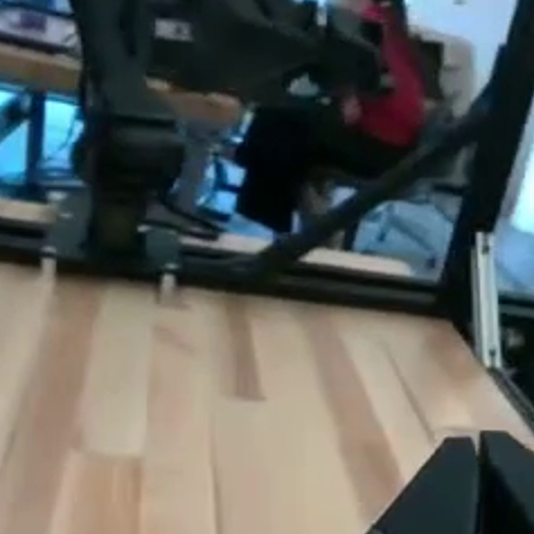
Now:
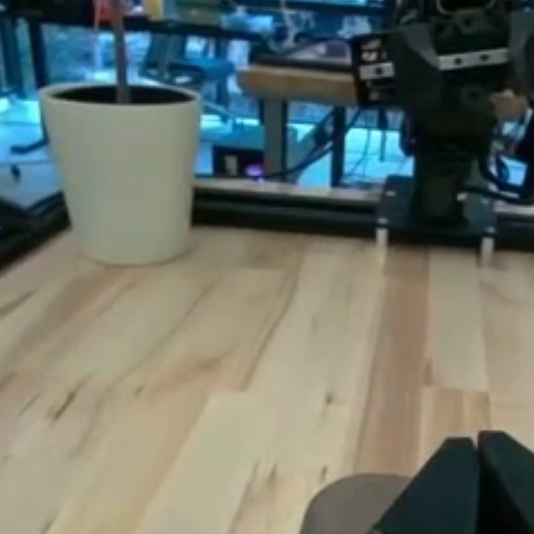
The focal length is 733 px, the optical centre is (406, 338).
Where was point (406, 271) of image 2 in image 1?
[72, 309]
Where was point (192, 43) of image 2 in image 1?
out of view
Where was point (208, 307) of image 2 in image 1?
out of view
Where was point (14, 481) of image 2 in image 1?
out of view
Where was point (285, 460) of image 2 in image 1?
out of view
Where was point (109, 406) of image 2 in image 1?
out of view
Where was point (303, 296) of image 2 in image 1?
out of view
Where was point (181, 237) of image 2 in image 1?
out of view
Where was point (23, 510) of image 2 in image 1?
out of view
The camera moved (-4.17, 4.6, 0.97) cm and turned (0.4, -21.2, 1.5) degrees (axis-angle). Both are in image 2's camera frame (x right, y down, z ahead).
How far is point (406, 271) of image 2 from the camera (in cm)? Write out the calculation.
In image 1: (72, 309)
Lens distortion: small
With the camera's turn undone = (72, 309) rotated by (-0.4, 21.2, -1.5) degrees = (363, 321)
Disparity in y = 321 - 271 = 50 px
Pixels from centre = 321 - 338 = -17 px
Depth = (focal length * move down - pixels from centre * move ahead) / disparity = (733 * 4.6 - (-17) * 0.97) / 50 = (3371.8 - (-16.49)) / 50 = 3388.29 / 50 = 67.8 cm
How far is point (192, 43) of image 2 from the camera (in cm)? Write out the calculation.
In image 1: out of view, so can't triangulate
Estimated depth: about 417.2 cm
